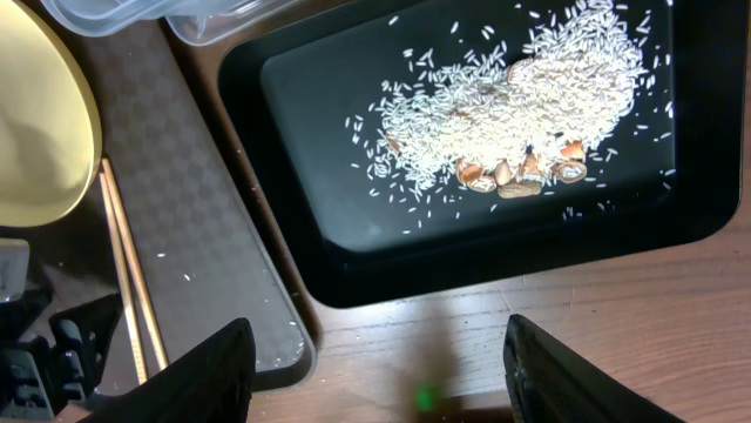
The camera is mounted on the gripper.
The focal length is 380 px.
1. How far is the black tray seen at (300, 76) from the tool's pointing line, up or down, in the wrist camera image in centimeters? Roughly is fine. Format: JSON Count down as positive.
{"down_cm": -5}
2. would 29 cm of forward travel leave the gripper short of the black tray seen at (300, 76)
Format: JSON
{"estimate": false}
3. With respect to the gripper, is the black tray seen at (300, 76) located on the left or on the right? Format: JSON
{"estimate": "left"}
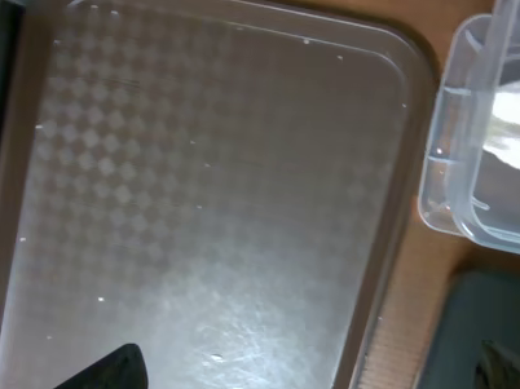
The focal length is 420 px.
4. would 9 cm of forward travel leave the gripper short of the brown tray seen at (215, 132)
Format: JSON
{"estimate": true}
5. With respect to the gripper, is the brown tray seen at (215, 132) located on the left or on the right? Format: JSON
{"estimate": "left"}
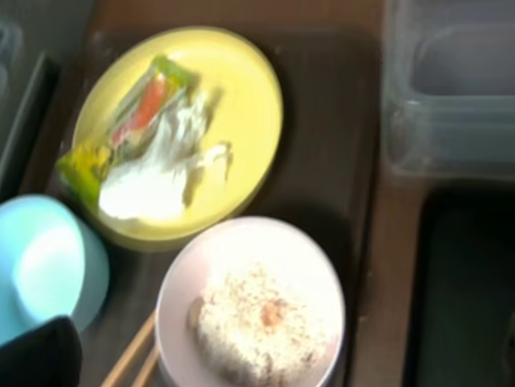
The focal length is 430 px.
6. would 49 cm of forward travel leave the gripper short of the brown tray seen at (315, 194)
Format: JSON
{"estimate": false}
7. With respect to the gripper, is the brown tray seen at (315, 194) located on the left or on the right? Format: JSON
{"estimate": "right"}
